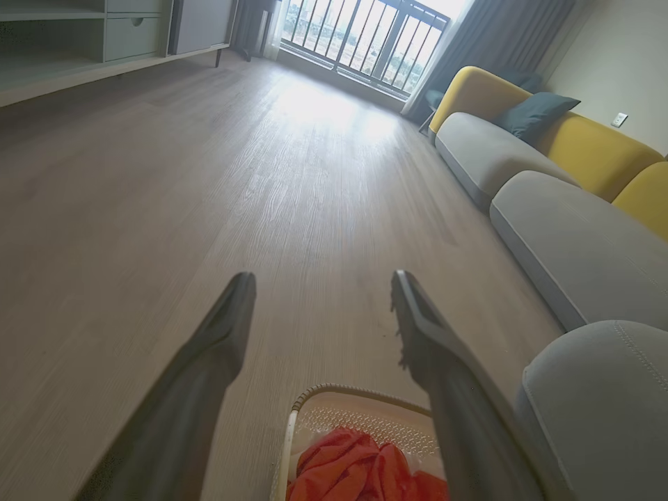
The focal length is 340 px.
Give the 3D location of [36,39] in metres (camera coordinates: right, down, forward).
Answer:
(-0.979, -0.695, 1.046)

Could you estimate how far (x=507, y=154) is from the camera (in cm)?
176.2

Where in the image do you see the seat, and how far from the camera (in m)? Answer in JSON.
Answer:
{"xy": [648, 410], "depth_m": 0.500}

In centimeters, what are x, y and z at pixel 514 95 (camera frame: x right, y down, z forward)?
(137.3, -118.1, 252.9)

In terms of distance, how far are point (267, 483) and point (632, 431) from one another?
560 millimetres

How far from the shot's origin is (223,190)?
1111mm

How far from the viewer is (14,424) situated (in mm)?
453

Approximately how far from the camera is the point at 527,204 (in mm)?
1490

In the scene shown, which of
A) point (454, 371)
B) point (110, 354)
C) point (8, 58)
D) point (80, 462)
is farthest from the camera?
point (8, 58)

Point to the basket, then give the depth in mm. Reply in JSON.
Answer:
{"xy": [363, 408], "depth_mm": 536}

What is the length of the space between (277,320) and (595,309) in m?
0.994

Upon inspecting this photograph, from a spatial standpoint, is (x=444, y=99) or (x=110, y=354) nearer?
(x=110, y=354)

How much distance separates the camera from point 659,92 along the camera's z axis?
76.28 inches

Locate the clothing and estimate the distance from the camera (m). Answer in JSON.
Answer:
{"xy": [370, 469], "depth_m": 0.504}

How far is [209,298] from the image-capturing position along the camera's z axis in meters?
0.751

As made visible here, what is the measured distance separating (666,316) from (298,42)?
3.567 metres

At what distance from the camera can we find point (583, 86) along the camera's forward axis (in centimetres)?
254.0

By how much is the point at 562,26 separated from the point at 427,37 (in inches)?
47.51

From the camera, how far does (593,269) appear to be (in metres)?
1.109

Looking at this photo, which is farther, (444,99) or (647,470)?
(444,99)
